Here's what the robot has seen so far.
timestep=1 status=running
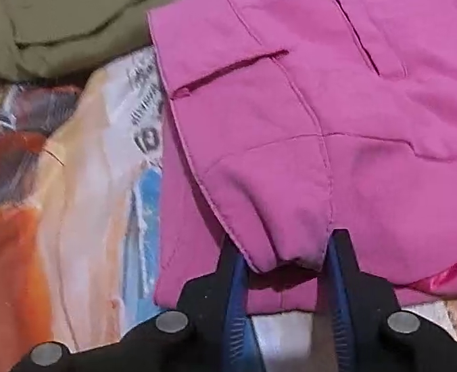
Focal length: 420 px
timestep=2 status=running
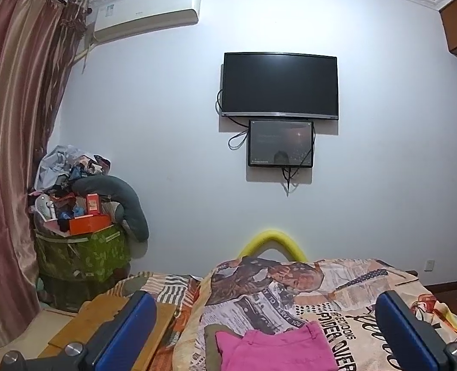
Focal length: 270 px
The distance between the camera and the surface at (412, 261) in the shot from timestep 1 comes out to 0.124 m.
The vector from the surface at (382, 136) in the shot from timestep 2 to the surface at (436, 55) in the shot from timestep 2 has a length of 0.954 m.
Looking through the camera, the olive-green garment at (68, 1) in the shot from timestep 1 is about 0.283 m away.
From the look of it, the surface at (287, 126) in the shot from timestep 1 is 0.147 m from the camera.
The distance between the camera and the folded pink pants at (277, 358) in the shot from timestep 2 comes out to 0.472 m.
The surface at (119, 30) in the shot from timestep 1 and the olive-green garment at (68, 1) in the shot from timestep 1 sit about 0.060 m from each other.
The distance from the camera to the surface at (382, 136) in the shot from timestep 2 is 1.551 m.
